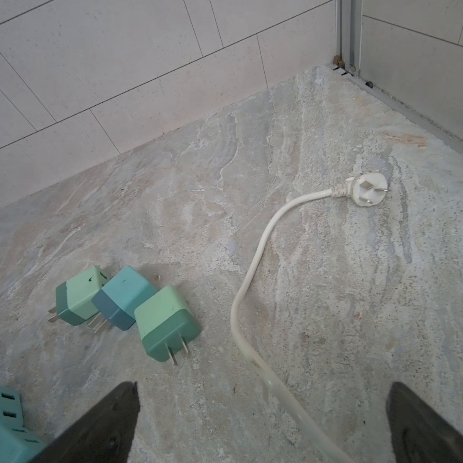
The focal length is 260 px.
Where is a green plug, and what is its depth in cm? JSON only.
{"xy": [169, 328], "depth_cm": 20.9}
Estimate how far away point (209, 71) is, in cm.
45.9
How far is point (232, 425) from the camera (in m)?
0.182
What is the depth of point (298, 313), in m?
0.216
